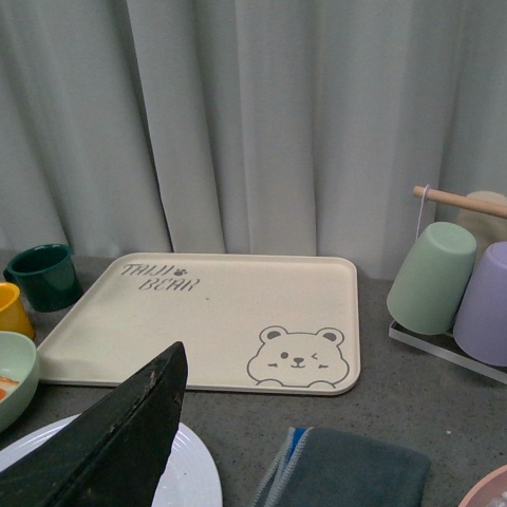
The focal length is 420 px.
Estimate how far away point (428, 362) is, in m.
0.486
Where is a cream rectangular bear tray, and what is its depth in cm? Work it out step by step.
Pixel: (263, 322)
Edges: (62, 319), (358, 326)
Apparent size = sqrt((358 - 62)^2 + (326 - 319)^2) = 296 px
Real size ≈ 38.2 cm
Depth = focal length * real size / apparent size = 420 * 38.2 / 296 = 54.2 cm
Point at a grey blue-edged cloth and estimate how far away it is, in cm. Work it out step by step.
Pixel: (323, 467)
Edges: (270, 467), (429, 467)
Apparent size = 429 - 270 = 159 px
Real size ≈ 13.7 cm
Depth = focal length * real size / apparent size = 420 * 13.7 / 159 = 36.2 cm
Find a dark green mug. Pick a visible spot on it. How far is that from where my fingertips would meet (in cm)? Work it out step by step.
Where the fingertips would meet: at (349, 353), depth ≈ 10.0 cm
Dark green mug: at (42, 269), depth ≈ 58.0 cm
Forward = object depth - fingertip depth = 58.0 - 10.0 = 48.0 cm
Right of the fingertips ≈ -38.8 cm
Down from the fingertips ≈ -0.7 cm
Distance = sqrt(forward^2 + right^2 + down^2) = sqrt(48.0^2 + (-38.8)^2 + (-0.7)^2) = 61.7 cm
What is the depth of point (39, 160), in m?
0.626
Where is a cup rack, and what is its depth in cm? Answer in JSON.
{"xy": [440, 345], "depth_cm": 48.7}
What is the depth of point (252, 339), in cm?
51.5
